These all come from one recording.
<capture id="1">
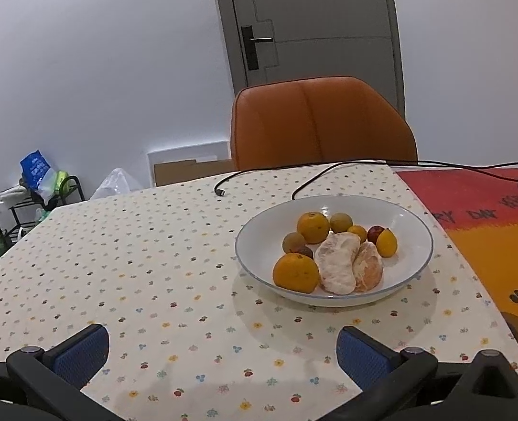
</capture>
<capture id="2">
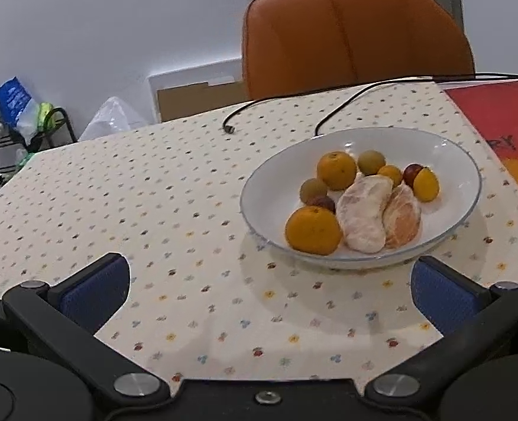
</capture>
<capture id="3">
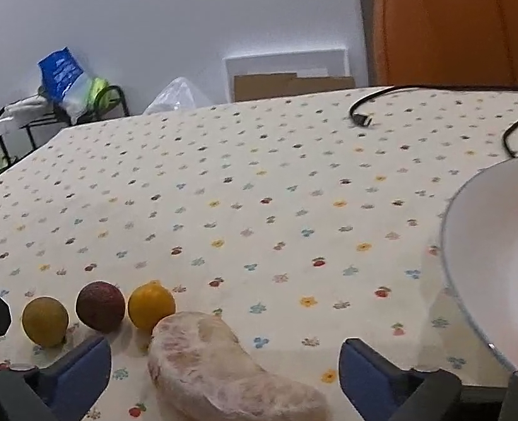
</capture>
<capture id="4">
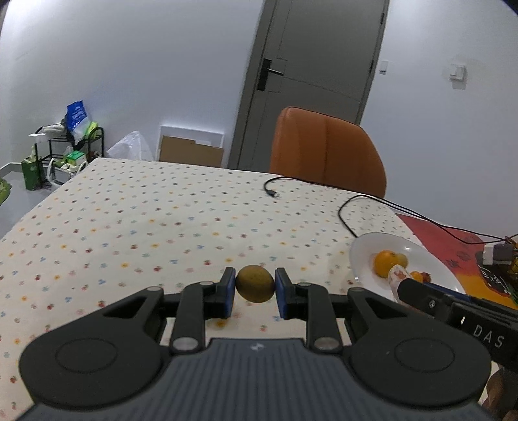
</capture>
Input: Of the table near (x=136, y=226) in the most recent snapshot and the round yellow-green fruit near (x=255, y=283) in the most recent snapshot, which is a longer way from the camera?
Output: table
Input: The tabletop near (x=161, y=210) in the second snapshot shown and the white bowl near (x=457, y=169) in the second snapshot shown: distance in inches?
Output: 12.2
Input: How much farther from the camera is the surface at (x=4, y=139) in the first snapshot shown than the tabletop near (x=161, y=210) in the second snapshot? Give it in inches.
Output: 53.3
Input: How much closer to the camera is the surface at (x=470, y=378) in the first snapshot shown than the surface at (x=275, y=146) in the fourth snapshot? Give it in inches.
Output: 19.8
